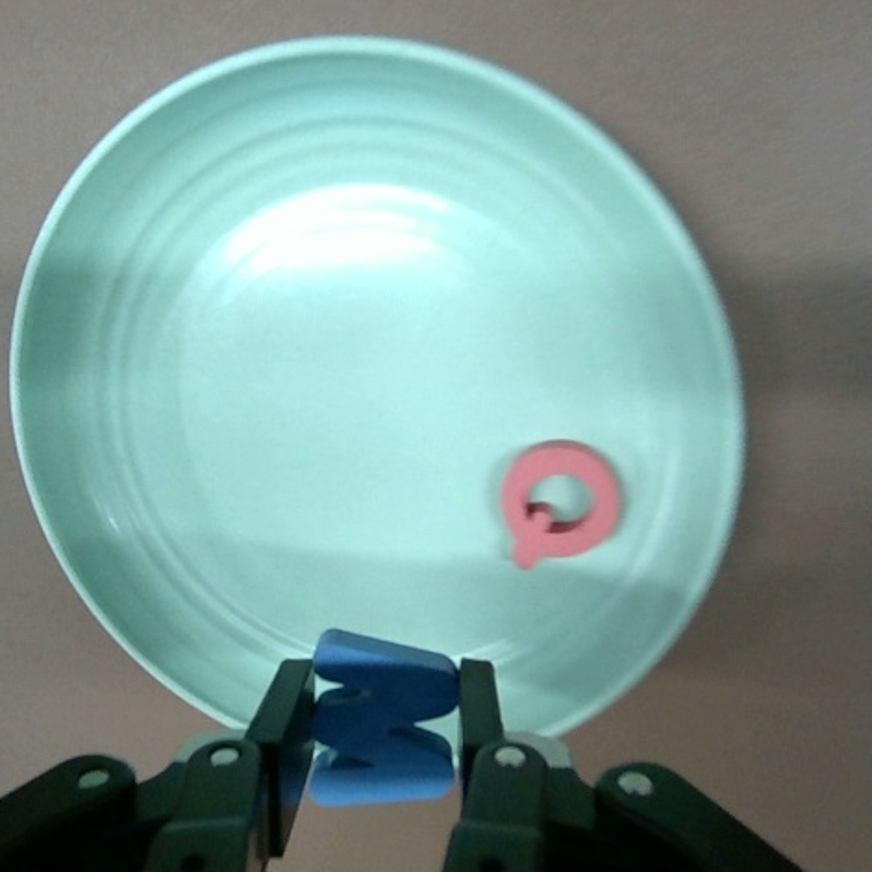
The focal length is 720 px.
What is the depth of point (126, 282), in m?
0.209
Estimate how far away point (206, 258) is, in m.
0.206
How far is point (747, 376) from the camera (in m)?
0.193
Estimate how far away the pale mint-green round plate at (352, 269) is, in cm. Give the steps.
True size ≈ 19.3 cm
Edges: (11, 373), (738, 391)
Size in pixels = √((738 - 11)² + (391 - 373)²) = 727 px
Distance = focal length × true size / size in pixels = 720 × 19.3 / 727 = 19.1 cm
